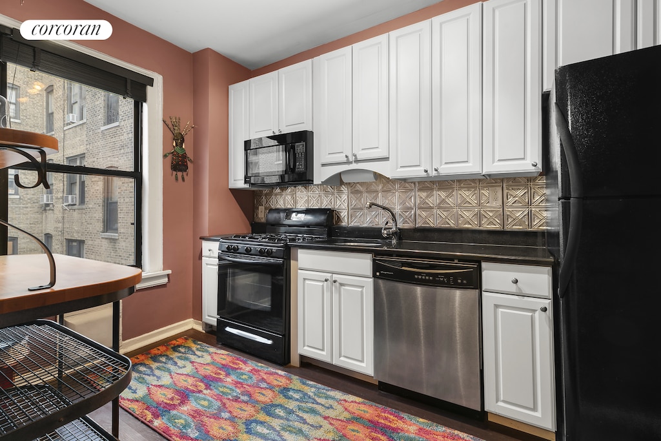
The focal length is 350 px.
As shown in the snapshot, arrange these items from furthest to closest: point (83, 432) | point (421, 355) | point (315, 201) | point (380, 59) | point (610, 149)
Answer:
point (315, 201) → point (380, 59) → point (421, 355) → point (610, 149) → point (83, 432)

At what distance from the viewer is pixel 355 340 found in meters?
2.33

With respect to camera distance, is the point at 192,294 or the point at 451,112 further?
the point at 192,294

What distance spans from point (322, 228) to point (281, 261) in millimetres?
638

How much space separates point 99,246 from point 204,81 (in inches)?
70.1

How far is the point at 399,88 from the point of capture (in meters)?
2.48

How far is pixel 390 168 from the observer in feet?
8.36

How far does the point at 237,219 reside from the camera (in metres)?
3.66

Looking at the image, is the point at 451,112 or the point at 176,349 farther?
the point at 176,349

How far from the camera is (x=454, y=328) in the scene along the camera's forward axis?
193 cm

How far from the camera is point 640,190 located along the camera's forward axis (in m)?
1.26

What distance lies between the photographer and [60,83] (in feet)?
8.37

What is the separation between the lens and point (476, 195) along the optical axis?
252cm

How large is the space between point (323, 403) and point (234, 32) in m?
3.03

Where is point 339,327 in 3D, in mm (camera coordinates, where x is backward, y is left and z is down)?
(-2406, -61, 746)

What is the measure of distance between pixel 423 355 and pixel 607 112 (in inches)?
58.9

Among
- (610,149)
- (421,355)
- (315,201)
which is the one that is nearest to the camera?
(610,149)

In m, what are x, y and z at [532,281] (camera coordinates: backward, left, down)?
(-1.74, -1.02, 0.31)

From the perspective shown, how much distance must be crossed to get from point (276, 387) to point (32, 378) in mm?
1329

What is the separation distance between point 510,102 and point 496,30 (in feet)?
1.50

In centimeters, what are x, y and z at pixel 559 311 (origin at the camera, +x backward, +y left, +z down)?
(-167, -111, 44)

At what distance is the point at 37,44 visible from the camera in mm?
2340

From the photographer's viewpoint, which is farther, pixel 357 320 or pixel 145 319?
pixel 145 319
